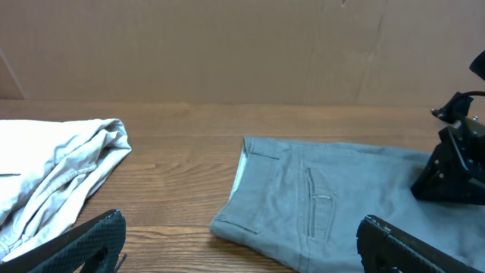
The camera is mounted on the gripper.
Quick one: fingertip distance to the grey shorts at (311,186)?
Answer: Approx. 0.283 m
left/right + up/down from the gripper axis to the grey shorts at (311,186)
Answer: Right: 0.099 m / down: 0.149 m
